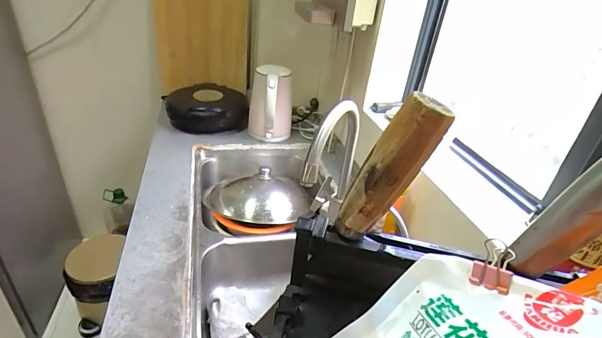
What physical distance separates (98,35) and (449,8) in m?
1.283

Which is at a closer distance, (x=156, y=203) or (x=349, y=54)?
(x=156, y=203)

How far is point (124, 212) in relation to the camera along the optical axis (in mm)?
1737

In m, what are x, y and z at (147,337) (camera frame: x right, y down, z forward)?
(-0.247, 0.271, 0.566)

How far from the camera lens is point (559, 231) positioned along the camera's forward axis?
0.681ft

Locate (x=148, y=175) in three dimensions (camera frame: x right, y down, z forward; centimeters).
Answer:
(-41.6, 1.6, 96.1)

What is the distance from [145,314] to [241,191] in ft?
1.612

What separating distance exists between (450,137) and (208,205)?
66.3 centimetres

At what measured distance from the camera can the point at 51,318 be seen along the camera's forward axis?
4.539ft

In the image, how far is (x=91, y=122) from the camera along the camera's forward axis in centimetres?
157.1

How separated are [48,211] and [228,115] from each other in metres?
1.112

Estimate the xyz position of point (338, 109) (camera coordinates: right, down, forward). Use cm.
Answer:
(6.6, -10.6, 62.7)

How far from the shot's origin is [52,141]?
1.584m

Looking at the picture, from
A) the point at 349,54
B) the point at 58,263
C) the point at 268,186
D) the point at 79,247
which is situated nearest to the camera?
the point at 268,186

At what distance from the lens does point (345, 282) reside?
26.7 centimetres

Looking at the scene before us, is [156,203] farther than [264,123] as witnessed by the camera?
No

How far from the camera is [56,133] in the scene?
158.5 centimetres

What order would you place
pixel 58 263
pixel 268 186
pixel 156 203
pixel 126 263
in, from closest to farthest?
pixel 126 263
pixel 156 203
pixel 268 186
pixel 58 263

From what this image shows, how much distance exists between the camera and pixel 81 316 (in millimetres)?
1389

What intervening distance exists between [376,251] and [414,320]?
0.170 ft

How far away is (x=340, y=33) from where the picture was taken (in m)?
1.004

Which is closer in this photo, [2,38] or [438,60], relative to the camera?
[438,60]

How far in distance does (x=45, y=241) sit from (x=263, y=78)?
4.604ft
